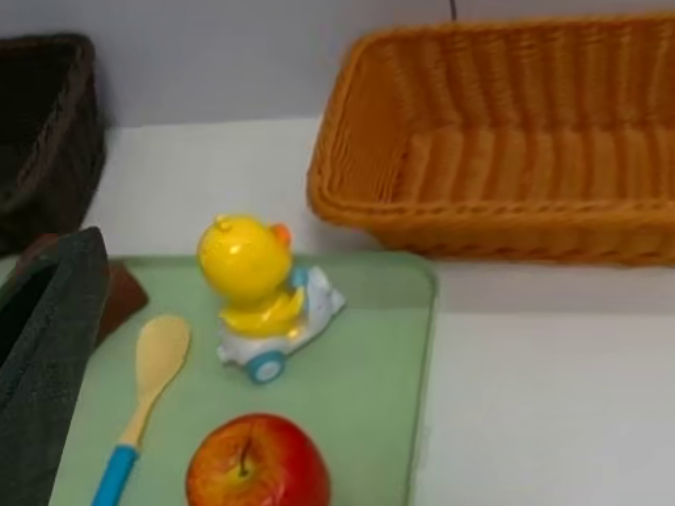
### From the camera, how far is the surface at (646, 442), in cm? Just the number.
48.7

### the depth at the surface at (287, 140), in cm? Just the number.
72.9

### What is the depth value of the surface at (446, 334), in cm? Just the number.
56.6

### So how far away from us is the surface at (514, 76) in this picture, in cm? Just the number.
63.9

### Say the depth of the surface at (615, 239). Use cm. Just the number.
52.7

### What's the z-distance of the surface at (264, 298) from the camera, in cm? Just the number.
52.9

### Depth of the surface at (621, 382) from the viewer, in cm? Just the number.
51.5

